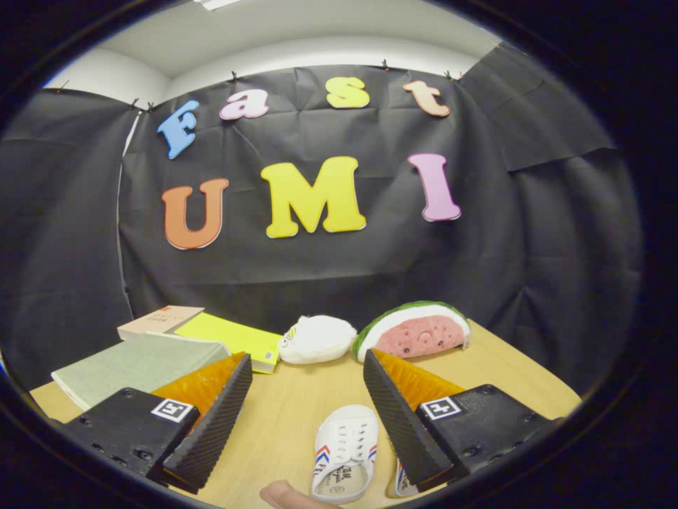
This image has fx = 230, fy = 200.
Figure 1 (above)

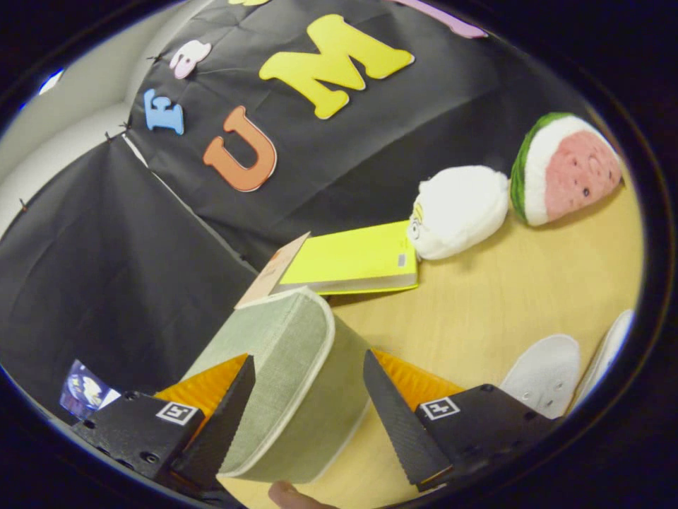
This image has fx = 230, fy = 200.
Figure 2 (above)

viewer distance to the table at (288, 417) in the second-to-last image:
273 mm.
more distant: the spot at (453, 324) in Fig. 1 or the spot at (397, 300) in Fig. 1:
The spot at (397, 300) in Fig. 1.
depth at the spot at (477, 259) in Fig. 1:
810 mm.
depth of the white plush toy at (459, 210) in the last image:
294 mm.
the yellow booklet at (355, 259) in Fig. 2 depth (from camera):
425 mm.
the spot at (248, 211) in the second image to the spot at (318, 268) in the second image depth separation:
362 mm.
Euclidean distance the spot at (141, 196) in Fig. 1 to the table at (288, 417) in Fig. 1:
1088 mm.
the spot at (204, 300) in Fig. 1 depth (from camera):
740 mm.
